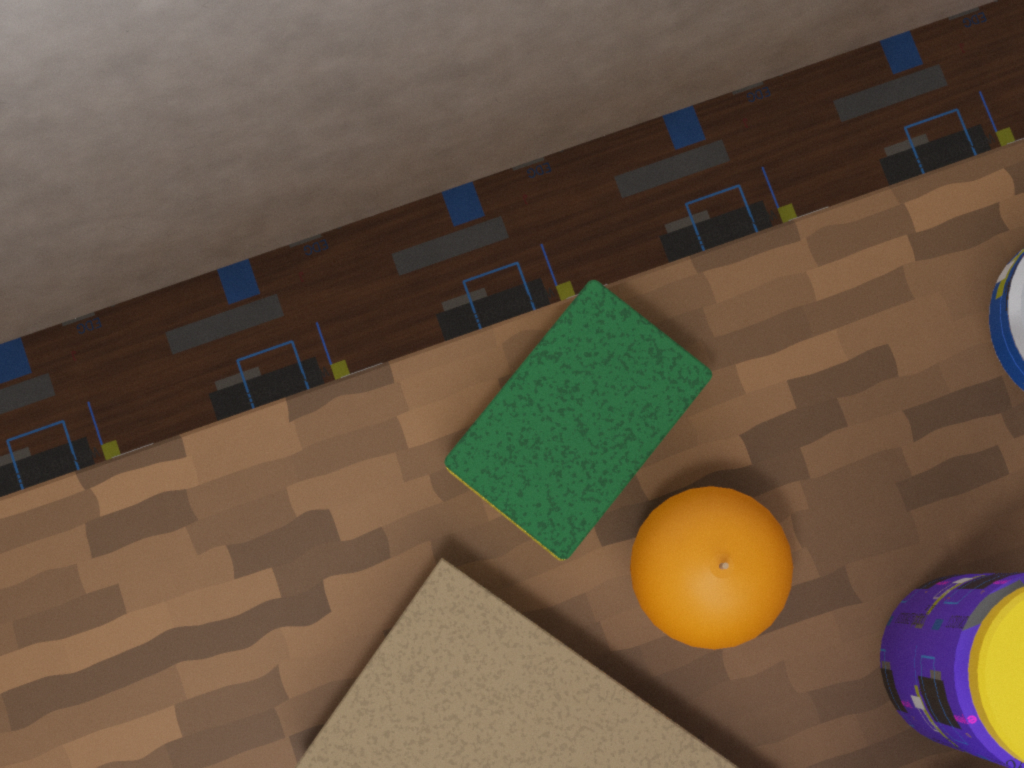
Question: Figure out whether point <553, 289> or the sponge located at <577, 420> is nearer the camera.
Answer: The sponge located at <577, 420>.

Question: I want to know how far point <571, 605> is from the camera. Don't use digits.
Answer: Six hundred sixty-seven millimetres.

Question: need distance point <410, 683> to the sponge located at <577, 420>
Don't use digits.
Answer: One hundred thirty-three millimetres.

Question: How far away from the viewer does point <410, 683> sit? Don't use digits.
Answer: Six hundred twenty-seven millimetres.

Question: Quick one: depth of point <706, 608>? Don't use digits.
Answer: Six hundred eight millimetres.

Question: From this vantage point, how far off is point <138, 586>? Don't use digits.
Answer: Six hundred sixty-seven millimetres.

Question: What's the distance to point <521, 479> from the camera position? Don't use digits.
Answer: Six hundred forty-seven millimetres.

